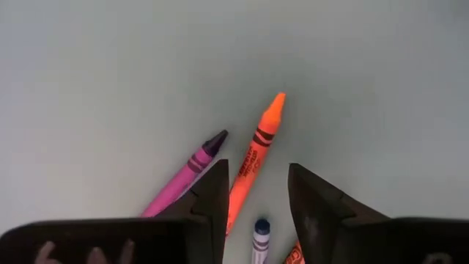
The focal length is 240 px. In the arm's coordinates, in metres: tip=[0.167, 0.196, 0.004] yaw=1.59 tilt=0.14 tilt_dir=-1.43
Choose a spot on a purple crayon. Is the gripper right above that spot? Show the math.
Purple crayon: at (201, 158)
Where the gripper would land: (260, 173)
Error right in the image ≈ -0.026 m
Error up in the image ≈ 0.008 m
Image right, in the arm's axes = (cos(yaw), sin(yaw)) = (cos(1.59), sin(1.59)) = (-0.019, 1.000)
Image up, in the arm's axes = (-sin(yaw), cos(yaw)) = (-1.000, -0.019)
Move = error right × image right + error up × image up = -0.026 × (-0.019, 1.000) + 0.008 × (-1.000, -0.019) = (-0.008, -0.026) m
Goal = tip + move = (0.167, 0.196) + (-0.008, -0.026) = (0.159, 0.170) m
Distance to move = √((-0.008)² + (-0.026)²) = 0.027 m
Lined up (within 0.02 m)? 0.027 ≥ 0.02, so no
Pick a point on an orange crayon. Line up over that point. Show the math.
Orange crayon: at (269, 124)
Where the gripper would land: (260, 173)
Error right in the image ≈ 0.002 m
Error up in the image ≈ 0.025 m
Image right, in the arm's axes = (cos(yaw), sin(yaw)) = (cos(1.59), sin(1.59)) = (-0.019, 1.000)
Image up, in the arm's axes = (-sin(yaw), cos(yaw)) = (-1.000, -0.019)
Move = error right × image right + error up × image up = 0.002 × (-0.019, 1.000) + 0.025 × (-1.000, -0.019) = (-0.025, 0.002) m
Goal = tip + move = (0.167, 0.196) + (-0.025, 0.002) = (0.142, 0.198) m
Distance to move = √((-0.025)² + 0.002²) = 0.025 m
Already lined up (within 0.02 m)? 0.025 ≥ 0.02, so no
